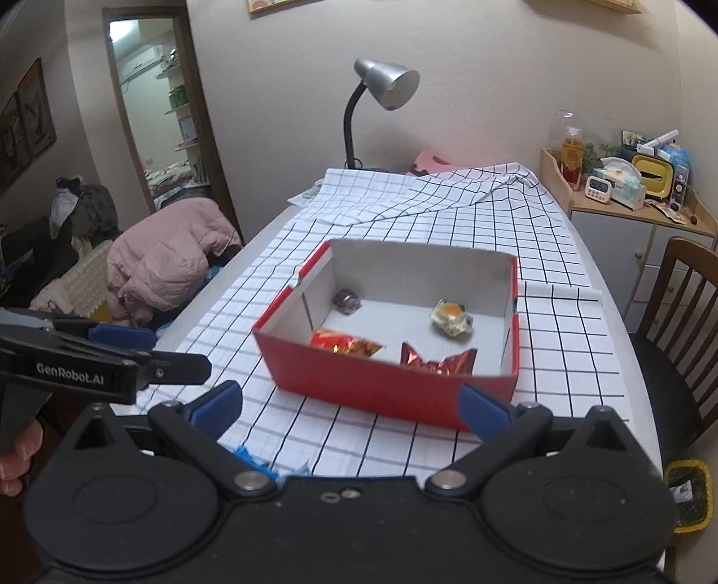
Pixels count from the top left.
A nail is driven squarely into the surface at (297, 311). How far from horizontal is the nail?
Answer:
1 degree
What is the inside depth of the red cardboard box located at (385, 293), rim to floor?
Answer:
4.1 inches
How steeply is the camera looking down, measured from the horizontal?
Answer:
36 degrees
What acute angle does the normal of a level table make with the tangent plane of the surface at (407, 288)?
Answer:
4 degrees
